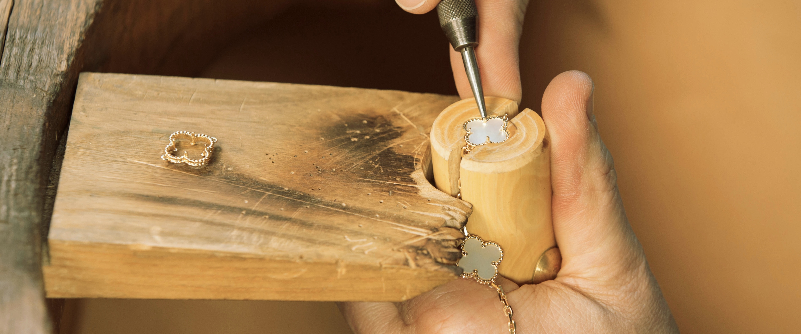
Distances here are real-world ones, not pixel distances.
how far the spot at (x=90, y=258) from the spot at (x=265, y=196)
47mm
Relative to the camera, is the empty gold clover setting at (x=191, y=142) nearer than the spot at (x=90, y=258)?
no
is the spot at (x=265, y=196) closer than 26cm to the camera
yes
